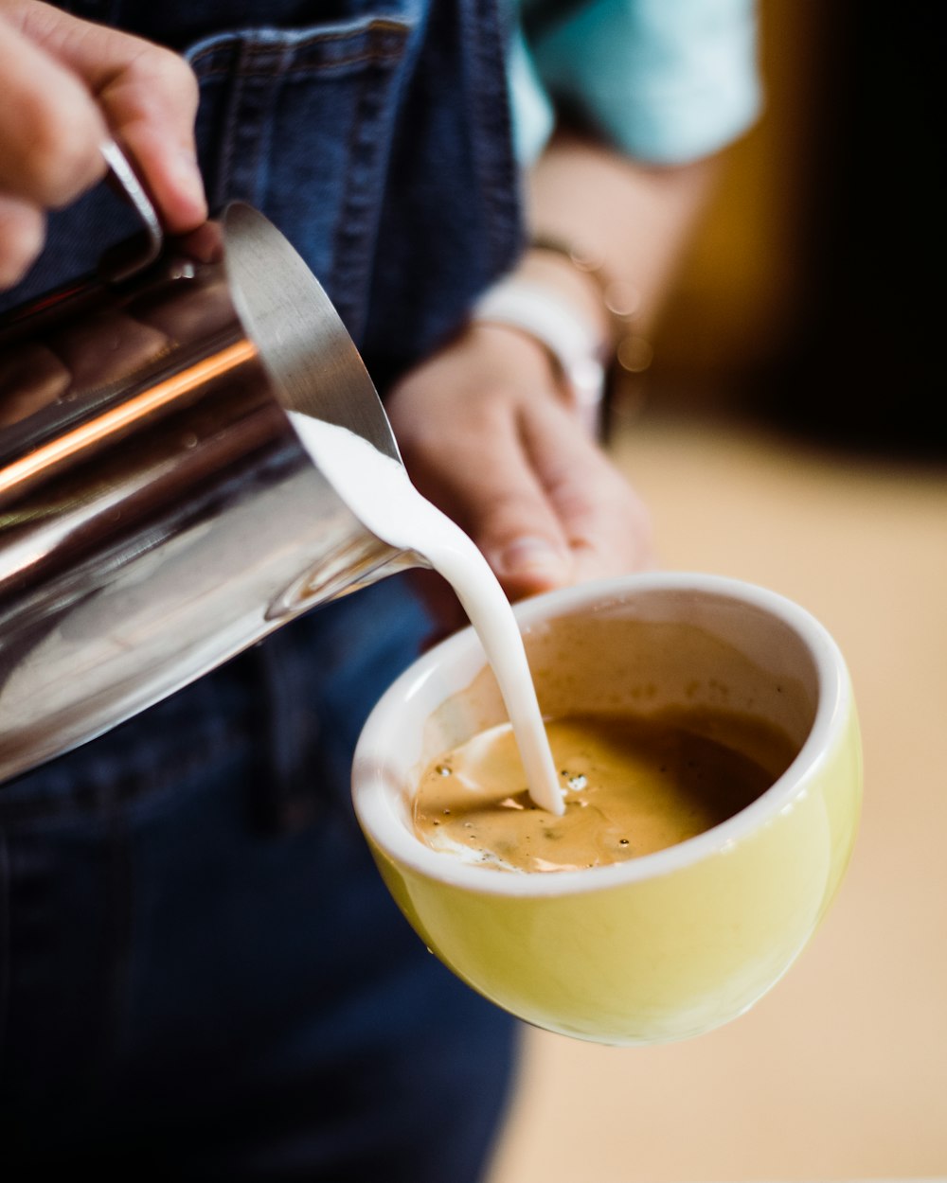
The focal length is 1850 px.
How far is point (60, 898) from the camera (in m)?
0.48
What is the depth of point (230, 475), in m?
0.31
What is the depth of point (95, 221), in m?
0.39
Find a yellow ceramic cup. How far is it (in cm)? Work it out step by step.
Position in the image: (658, 900)
Edge pixels: (449, 964), (832, 642)
Span in pixels = √((832 - 449)² + (964 - 642)²) = 500 px
Physical span ≈ 9.3 cm
Distance from the camera = focal length · physical span / span in pixels = 1850 · 9.3 / 500 = 34.4 cm
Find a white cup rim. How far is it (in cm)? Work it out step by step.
Position in the image: (640, 866)
Edge pixels: (356, 813), (847, 675)
Span in pixels = √((847 - 356)² + (813 - 675)²) = 510 px
Physical span ≈ 9.4 cm
Distance from the camera = focal length · physical span / span in pixels = 1850 · 9.4 / 510 = 34.1 cm
